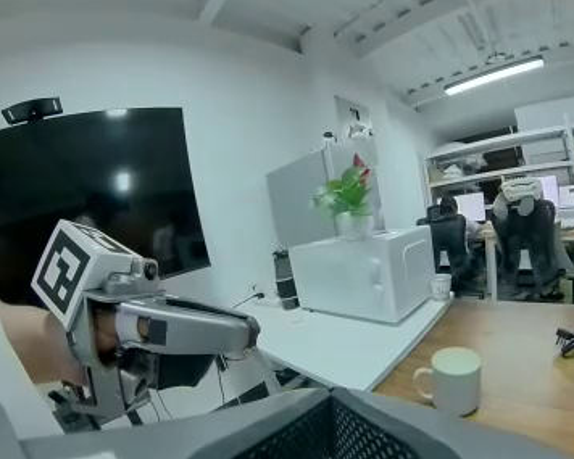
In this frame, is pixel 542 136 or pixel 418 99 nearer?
pixel 542 136

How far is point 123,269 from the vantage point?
0.20 meters

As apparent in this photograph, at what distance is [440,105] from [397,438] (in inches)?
185.49

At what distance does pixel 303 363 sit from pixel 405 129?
3425 mm

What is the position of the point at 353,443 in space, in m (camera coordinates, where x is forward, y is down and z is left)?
(0.068, 0.081, -0.023)

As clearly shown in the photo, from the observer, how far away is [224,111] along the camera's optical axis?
1574 mm

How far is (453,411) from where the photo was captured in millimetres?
260

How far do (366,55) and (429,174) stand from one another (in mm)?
1840

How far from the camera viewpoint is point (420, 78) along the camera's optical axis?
9.682 ft

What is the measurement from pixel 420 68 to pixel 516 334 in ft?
11.76

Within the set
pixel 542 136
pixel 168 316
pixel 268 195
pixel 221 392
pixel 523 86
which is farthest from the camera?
pixel 523 86

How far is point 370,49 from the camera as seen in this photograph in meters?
2.37

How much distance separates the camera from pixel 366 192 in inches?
27.86

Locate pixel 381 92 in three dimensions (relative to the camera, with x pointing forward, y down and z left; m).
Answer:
(2.663, -1.679, -1.050)

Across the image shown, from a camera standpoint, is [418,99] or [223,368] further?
[418,99]

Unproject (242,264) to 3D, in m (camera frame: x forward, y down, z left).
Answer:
(1.496, 0.212, 0.274)

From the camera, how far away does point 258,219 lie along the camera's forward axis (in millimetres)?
1612

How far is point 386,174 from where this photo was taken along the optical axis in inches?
95.50

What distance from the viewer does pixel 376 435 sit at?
6.0 cm

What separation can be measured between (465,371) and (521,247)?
187.7 cm

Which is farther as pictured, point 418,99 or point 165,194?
point 418,99

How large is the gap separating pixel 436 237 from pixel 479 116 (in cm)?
270.7

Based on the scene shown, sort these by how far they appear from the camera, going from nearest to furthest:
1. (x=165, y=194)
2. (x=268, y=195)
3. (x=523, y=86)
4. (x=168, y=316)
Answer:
1. (x=168, y=316)
2. (x=165, y=194)
3. (x=268, y=195)
4. (x=523, y=86)
